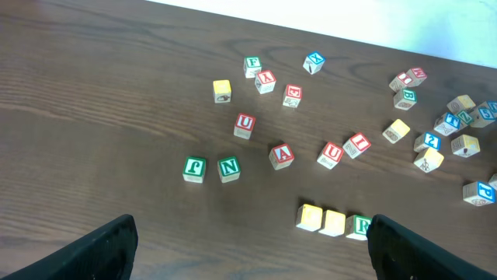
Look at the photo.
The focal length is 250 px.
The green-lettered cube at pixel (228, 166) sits 301 millimeters from the gripper's fingertips.
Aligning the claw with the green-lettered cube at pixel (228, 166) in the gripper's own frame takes 34 millimeters to the left and 139 millimeters down.
